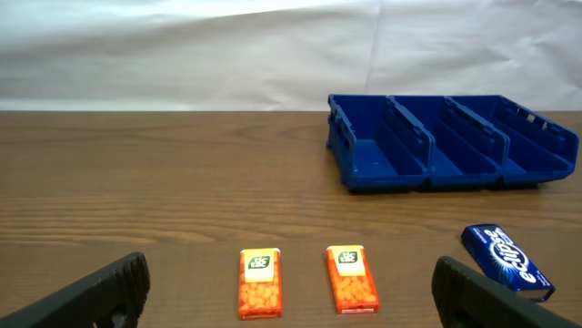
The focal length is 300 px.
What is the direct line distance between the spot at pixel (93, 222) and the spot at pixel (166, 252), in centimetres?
10.6 cm or so.
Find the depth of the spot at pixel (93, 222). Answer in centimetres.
The depth is 33.6 cm.
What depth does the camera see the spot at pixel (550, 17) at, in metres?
It's about 0.547 m away.
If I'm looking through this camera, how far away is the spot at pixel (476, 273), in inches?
3.2 in.
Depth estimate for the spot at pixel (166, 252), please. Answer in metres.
0.304 m, roughly.
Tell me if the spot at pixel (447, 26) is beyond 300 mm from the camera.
Yep
